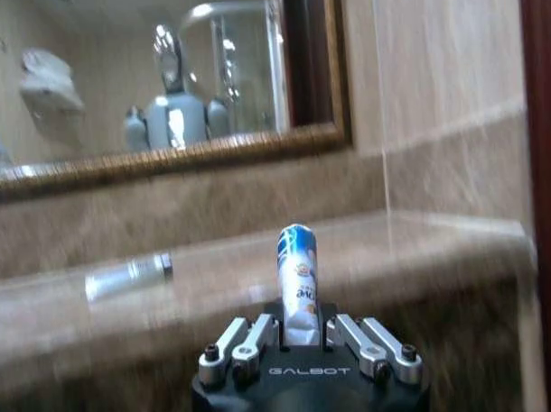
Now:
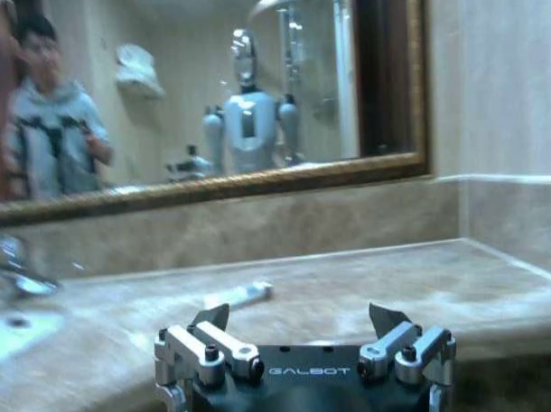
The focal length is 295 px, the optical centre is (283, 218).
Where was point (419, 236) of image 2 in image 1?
[345, 213]
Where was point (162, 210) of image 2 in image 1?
[48, 199]
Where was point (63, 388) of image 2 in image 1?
out of view
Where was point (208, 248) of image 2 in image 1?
[109, 243]
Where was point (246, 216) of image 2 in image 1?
[154, 201]
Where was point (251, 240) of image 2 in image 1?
[162, 229]
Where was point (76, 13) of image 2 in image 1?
out of view
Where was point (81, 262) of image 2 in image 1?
out of view
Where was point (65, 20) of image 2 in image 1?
out of view
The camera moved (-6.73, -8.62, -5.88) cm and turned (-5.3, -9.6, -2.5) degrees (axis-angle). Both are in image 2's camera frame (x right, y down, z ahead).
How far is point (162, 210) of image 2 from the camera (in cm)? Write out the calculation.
In image 1: (48, 199)
Lens distortion: small
Without the rotation = (48, 199) rotated by (5.3, 9.6, 2.5) degrees = (119, 167)
Disparity in x = 119 - 162 = -43 px
Pixels from centre = 119 - 283 = -164 px
Depth = (focal length * move right - pixels from centre * move ahead) / disparity = (295 * (-6.73) - (-164) * (-5.88)) / (-43) = (-1985.35 - 964.32) / (-43) = -2949.67 / (-43) = 68.6 cm
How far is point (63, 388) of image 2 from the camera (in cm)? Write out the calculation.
In image 1: out of view, so can't triangulate
Estimated depth: about 36.9 cm
